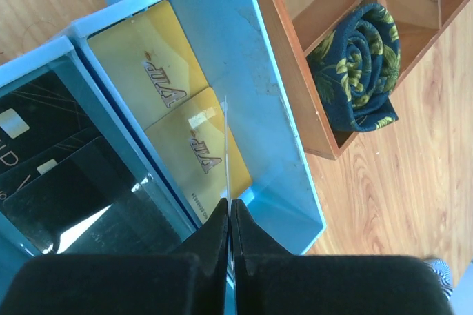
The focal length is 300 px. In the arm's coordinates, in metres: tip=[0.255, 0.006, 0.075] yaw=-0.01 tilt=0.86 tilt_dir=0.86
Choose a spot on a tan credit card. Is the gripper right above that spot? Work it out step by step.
Tan credit card: pixel (141, 49)
Spot straight below the gripper: (181, 178)
Gap right in the picture: about -0.023 m
Gap up in the picture: about 0.076 m
Picture right, in the arm's axes = (cos(yaw), sin(yaw)) = (cos(-0.01), sin(-0.01)) = (1.000, -0.010)
Picture up, in the arm's axes = (-sin(yaw), cos(yaw)) = (0.010, 1.000)
Move = gap right * picture right + gap up * picture up = -0.023 * (1.000, -0.010) + 0.076 * (0.010, 1.000) = (-0.022, 0.076) m
New position = tip + move = (0.255, 0.006) + (-0.022, 0.076) = (0.233, 0.082) m
Length of the move = sqrt((-0.022)^2 + 0.076^2) = 0.079 m
Lined up (within 0.02 m)? 0.079 >= 0.02, so no
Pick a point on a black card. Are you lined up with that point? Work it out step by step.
Black card: pixel (18, 125)
Spot straight below the gripper: (181, 178)
Gap right in the picture: about -0.082 m
Gap up in the picture: about 0.040 m
Picture right, in the arm's axes = (cos(yaw), sin(yaw)) = (cos(-0.01), sin(-0.01)) = (1.000, -0.010)
Picture up, in the arm's axes = (-sin(yaw), cos(yaw)) = (0.010, 1.000)
Move = gap right * picture right + gap up * picture up = -0.082 * (1.000, -0.010) + 0.040 * (0.010, 1.000) = (-0.082, 0.041) m
New position = tip + move = (0.255, 0.006) + (-0.082, 0.041) = (0.173, 0.047) m
Length of the move = sqrt((-0.082)^2 + 0.041^2) = 0.092 m
Lined up (within 0.02 m)? 0.092 >= 0.02, so no
